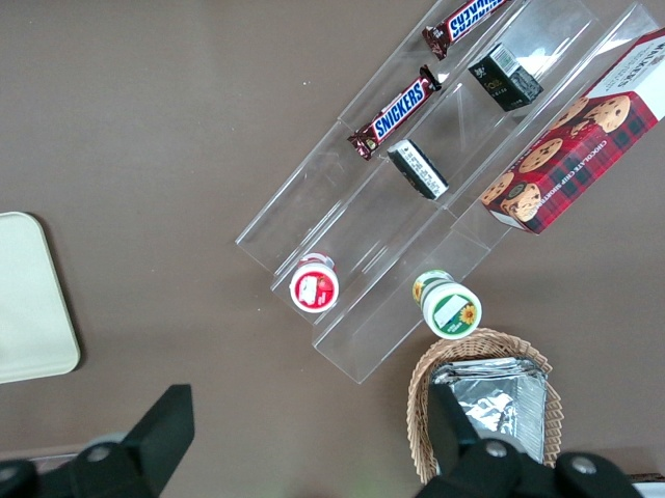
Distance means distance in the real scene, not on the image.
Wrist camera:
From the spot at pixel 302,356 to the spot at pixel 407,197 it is 294 mm.
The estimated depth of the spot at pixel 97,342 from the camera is 641 mm.
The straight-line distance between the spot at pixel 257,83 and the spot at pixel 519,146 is 361 mm.
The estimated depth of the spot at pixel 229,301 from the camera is 628 mm.
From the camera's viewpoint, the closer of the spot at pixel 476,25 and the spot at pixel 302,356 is the spot at pixel 476,25.
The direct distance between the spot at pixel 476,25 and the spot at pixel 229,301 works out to 504 mm.
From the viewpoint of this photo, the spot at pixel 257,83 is 572 mm away.
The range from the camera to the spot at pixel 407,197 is 601 mm.
